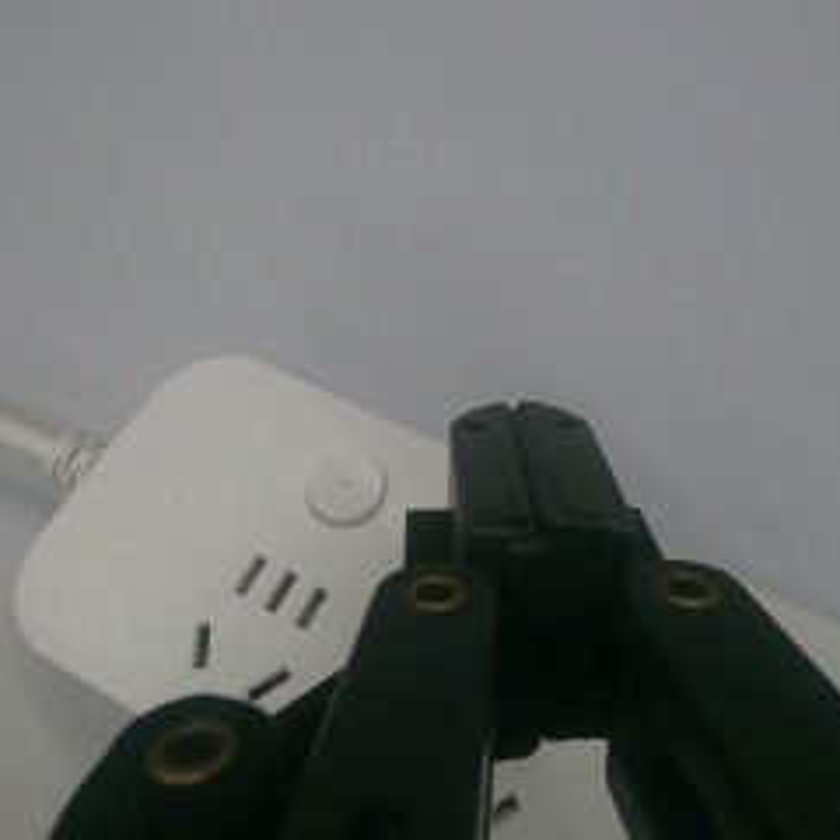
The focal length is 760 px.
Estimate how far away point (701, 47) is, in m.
0.250
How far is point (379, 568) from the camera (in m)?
0.134
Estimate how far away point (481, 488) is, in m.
0.081
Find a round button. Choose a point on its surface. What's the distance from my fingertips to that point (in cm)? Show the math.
Where the fingertips would meet: pixel (489, 464), depth ~ 11.2 cm
Round button: pixel (344, 481), depth ~ 14.1 cm
Ahead = object depth - fingertip depth = 14.1 - 11.2 = 2.9 cm
Right of the fingertips ~ -2.5 cm
Down from the fingertips ~ 0.5 cm
Distance = sqrt(ahead**2 + right**2 + down**2) = sqrt(2.9**2 + (-2.5)**2 + 0.5**2) = 3.9 cm
